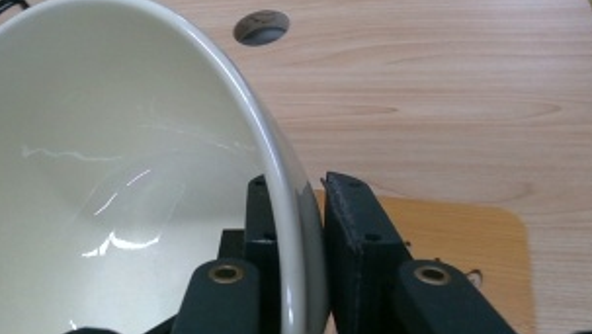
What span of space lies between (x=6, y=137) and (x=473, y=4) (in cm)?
33.5

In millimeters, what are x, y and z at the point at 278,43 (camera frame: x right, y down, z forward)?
(-15, -101, 352)

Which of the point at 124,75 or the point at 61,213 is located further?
the point at 61,213

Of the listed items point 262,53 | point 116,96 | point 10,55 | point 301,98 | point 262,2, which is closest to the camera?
point 10,55

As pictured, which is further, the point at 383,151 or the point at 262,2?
the point at 262,2

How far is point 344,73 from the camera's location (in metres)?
0.320

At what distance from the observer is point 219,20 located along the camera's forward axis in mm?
384

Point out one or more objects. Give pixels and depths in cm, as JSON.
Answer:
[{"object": "coaster", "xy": [450, 229], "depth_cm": 23.3}]

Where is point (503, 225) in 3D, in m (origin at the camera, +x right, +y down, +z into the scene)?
(0.109, 0.031, 0.230)

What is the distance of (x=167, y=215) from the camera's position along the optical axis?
174 millimetres

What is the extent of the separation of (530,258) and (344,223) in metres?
0.178

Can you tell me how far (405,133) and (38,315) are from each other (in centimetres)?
22.4

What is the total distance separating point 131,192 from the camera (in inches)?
6.95

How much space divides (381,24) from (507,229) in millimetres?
194

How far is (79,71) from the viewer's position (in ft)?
0.478

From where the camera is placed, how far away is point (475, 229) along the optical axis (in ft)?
0.757

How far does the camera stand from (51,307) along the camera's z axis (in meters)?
0.164

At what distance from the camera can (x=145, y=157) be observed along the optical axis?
0.569 ft
